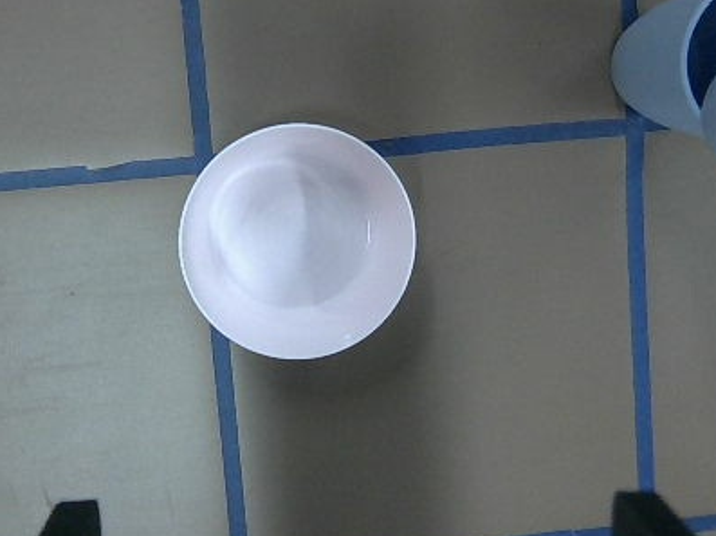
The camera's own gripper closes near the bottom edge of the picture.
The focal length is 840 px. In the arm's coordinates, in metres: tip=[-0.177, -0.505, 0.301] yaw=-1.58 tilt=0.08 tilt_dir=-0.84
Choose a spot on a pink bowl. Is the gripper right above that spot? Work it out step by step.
Pink bowl: at (298, 240)
Spot straight below the gripper: (281, 285)
Gap right in the image ≈ 0.010 m
Gap up in the image ≈ 0.025 m
Image right, in the arm's axes = (cos(yaw), sin(yaw)) = (cos(-1.58), sin(-1.58)) = (-0.009, -1.000)
Image up, in the arm's axes = (-sin(yaw), cos(yaw)) = (1.000, -0.009)
Move = gap right · image right + gap up · image up = 0.010 · (-0.009, -1.000) + 0.025 · (1.000, -0.009) = (0.025, -0.010) m
Goal = tip + move = (-0.177, -0.505) + (0.025, -0.010) = (-0.152, -0.515) m
Length of the move = √(0.025² + (-0.010)²) = 0.027 m
Lined up (within 0.02 m)? 0.027 ≥ 0.02, so no
